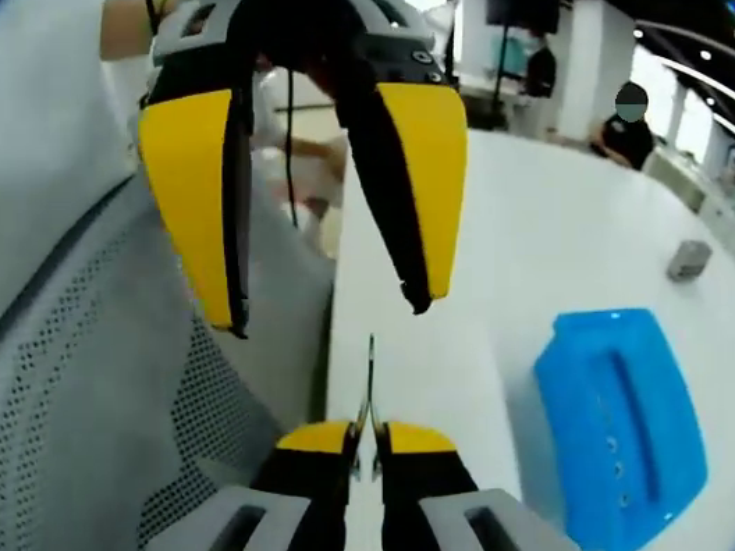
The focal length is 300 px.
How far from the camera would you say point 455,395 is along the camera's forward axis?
185 millimetres

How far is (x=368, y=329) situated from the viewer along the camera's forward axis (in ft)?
0.74

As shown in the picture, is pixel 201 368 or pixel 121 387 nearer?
pixel 121 387

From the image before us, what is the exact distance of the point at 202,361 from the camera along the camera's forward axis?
0.557 ft

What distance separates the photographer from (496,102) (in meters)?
1.54

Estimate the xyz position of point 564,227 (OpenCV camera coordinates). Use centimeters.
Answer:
(27.2, -6.6, 34.1)

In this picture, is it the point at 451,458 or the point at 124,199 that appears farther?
the point at 124,199

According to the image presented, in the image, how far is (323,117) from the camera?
3.35 m

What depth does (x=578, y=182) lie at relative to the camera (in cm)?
46.6

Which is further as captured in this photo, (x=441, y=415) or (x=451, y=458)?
(x=441, y=415)

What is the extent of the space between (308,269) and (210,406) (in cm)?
13.4

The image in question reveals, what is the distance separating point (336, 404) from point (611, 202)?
23.80 inches

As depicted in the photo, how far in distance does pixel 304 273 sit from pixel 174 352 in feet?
0.40

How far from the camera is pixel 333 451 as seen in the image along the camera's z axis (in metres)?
0.08

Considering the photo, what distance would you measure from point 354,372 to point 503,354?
11.5cm

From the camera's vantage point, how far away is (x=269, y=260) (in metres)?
0.21

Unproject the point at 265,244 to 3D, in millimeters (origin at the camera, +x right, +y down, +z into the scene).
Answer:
(-75, -23, 209)

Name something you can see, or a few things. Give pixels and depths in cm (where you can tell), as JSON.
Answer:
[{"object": "thin tweezers", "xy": [370, 372]}, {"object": "mesh chair", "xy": [70, 381]}, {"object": "container", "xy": [611, 366], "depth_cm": 18.5}]
